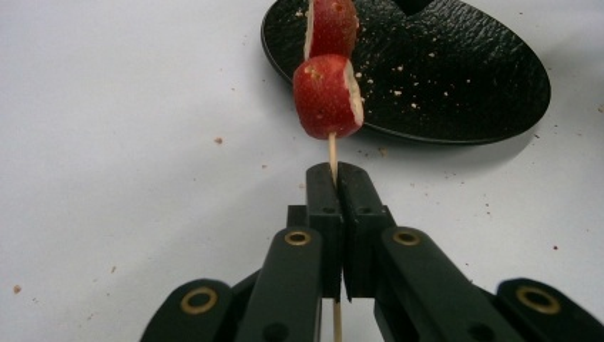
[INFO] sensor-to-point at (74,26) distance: 237 millimeters
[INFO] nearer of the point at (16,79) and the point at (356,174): The point at (356,174)
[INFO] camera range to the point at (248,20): 266 millimeters
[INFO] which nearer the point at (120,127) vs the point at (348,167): The point at (348,167)
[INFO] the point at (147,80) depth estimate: 207 millimeters
